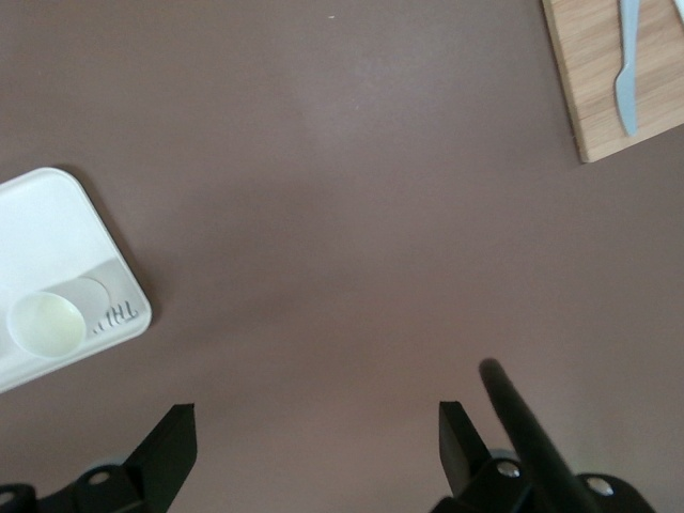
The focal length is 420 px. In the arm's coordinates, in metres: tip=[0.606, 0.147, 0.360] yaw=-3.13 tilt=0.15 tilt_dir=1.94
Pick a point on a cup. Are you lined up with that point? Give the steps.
Cup: at (50, 321)
Where the gripper would land: (316, 231)
Offset right in the image ≈ -0.294 m
Offset up in the image ≈ -0.081 m
Image right, in the arm's axes = (cos(yaw), sin(yaw)) = (cos(-3.13), sin(-3.13)) = (-1.000, -0.012)
Image up, in the arm's axes = (-sin(yaw), cos(yaw)) = (0.012, -1.000)
Move = offset right × image right + offset up × image up = -0.294 × (-1.000, -0.012) + (-0.081) × (0.012, -1.000) = (0.293, 0.085) m
New position = tip + move = (0.606, 0.147) + (0.293, 0.085) = (0.899, 0.232) m
Distance to move = √(0.293² + 0.085²) = 0.305 m
Lined up (within 0.02 m)? 0.305 ≥ 0.02, so no
